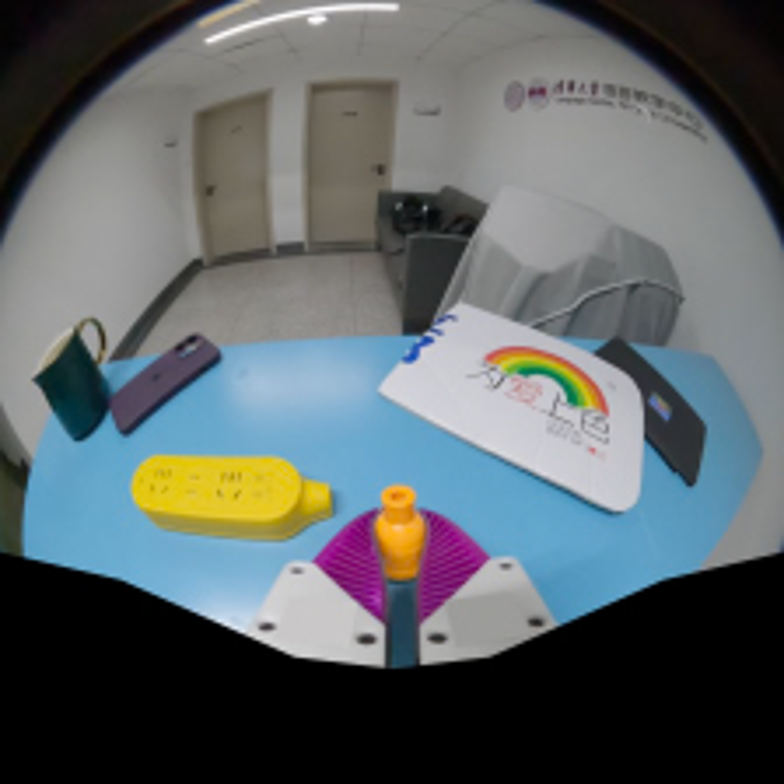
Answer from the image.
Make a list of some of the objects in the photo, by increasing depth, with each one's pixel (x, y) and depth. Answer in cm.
1. yellow power strip: [243, 498], 17.9 cm
2. white rainbow box: [544, 404], 28.9 cm
3. purple smartphone: [194, 355], 31.0 cm
4. gray fabric cover: [533, 253], 63.0 cm
5. gray sofa: [421, 267], 149.3 cm
6. black bag: [463, 225], 180.2 cm
7. black bag: [411, 215], 216.2 cm

